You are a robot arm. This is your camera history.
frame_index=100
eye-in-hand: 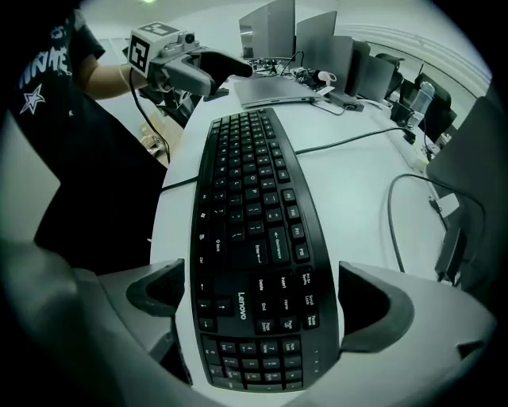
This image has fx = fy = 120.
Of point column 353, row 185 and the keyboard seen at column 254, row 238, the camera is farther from point column 353, row 185.
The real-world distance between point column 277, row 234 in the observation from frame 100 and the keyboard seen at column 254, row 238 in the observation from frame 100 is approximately 23 mm.
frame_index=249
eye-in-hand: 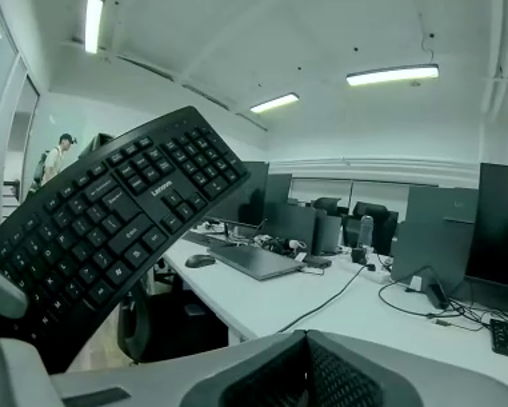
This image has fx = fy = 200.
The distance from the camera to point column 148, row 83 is 3692 mm.
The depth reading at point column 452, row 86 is 1853 mm.
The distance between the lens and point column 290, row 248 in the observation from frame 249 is 942 mm.
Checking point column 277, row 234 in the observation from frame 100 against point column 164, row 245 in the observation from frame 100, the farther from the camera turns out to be point column 164, row 245 in the observation from frame 100.
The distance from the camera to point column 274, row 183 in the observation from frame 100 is 138 mm.
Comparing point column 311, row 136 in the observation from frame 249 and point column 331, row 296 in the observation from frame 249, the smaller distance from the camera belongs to point column 331, row 296 in the observation from frame 249.
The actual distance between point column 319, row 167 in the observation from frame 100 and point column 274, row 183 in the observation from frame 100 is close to 95 mm.
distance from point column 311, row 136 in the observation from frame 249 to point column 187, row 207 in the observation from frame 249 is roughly 4383 mm
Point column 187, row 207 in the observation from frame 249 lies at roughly 236 mm from the camera.
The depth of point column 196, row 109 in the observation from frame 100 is 369 mm.
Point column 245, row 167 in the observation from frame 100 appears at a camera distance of 155 mm.
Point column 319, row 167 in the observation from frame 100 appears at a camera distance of 175 mm.
